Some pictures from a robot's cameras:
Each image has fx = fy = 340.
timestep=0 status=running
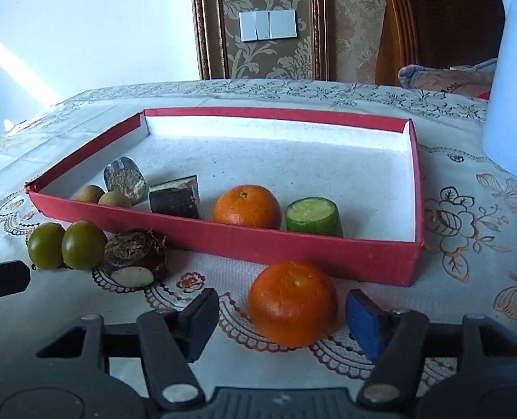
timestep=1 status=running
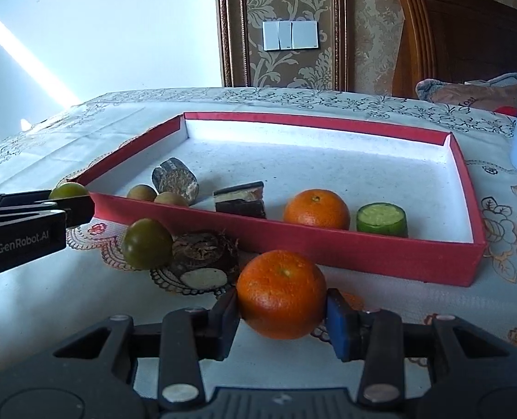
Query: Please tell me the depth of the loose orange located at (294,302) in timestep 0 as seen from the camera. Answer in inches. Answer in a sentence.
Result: The distance between the camera and the loose orange located at (294,302) in timestep 0 comes out to 5.7 inches.
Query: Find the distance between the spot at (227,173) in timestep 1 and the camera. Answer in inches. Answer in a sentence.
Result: The photo places the spot at (227,173) in timestep 1 at a depth of 13.0 inches.
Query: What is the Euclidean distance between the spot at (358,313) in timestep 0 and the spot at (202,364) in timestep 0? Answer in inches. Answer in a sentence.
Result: Measured in 3D, the distance from the spot at (358,313) in timestep 0 to the spot at (202,364) in timestep 0 is 3.4 inches.
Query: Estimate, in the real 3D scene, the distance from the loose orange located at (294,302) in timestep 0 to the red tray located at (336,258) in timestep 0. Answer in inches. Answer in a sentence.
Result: Taking depth into account, the loose orange located at (294,302) in timestep 0 and the red tray located at (336,258) in timestep 0 are 1.8 inches apart.
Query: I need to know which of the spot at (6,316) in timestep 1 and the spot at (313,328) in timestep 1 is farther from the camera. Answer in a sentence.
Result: Seen from the camera, of the spot at (6,316) in timestep 1 and the spot at (313,328) in timestep 1 the further one is the spot at (6,316) in timestep 1.
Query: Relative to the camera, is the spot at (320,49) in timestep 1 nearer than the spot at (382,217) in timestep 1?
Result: no
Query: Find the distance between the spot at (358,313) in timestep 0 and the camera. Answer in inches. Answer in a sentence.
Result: Seen from the camera, the spot at (358,313) in timestep 0 lies at a depth of 4.3 inches.
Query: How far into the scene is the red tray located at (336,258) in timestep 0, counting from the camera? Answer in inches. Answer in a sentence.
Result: The red tray located at (336,258) in timestep 0 is at a depth of 7.1 inches.
